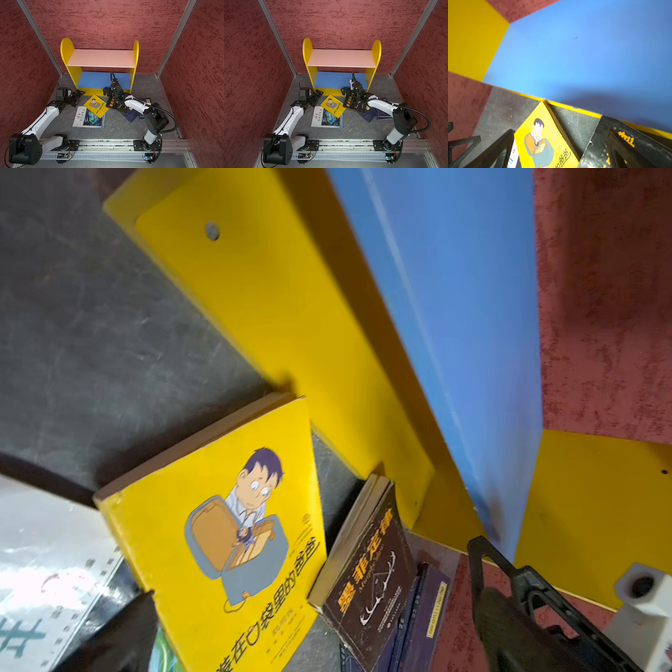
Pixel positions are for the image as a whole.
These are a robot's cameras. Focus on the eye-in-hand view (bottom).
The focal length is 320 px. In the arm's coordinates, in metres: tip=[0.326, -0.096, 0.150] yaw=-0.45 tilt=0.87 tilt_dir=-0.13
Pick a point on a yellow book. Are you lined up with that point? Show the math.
Yellow book: at (218, 535)
Spot straight below the gripper: (139, 489)
Gap right in the picture ≈ 0.046 m
Gap up in the picture ≈ -0.048 m
Picture right, in the arm's axes = (cos(yaw), sin(yaw)) = (cos(-0.45), sin(-0.45)) = (0.900, -0.435)
Picture up, in the arm's axes = (-sin(yaw), cos(yaw)) = (0.435, 0.900)
Move = gap right × picture right + gap up × picture up = 0.046 × (0.900, -0.435) + (-0.048) × (0.435, 0.900) = (0.021, -0.063) m
Goal = tip + move = (0.326, -0.096) + (0.021, -0.063) = (0.347, -0.159) m
Length of the move = √(0.021² + (-0.063)²) = 0.066 m
Lined up (within 0.02 m)? 0.066 ≥ 0.02, so no
